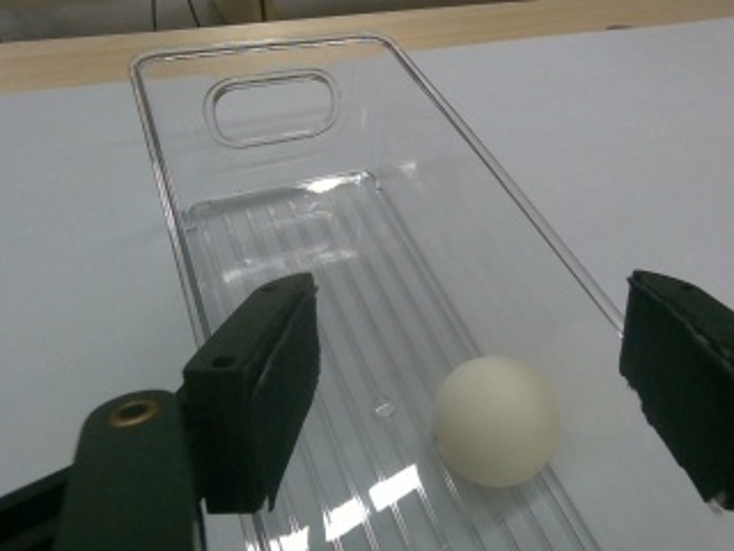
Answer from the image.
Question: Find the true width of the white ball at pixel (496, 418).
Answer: 40 millimetres

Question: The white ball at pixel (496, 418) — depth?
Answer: 149 millimetres

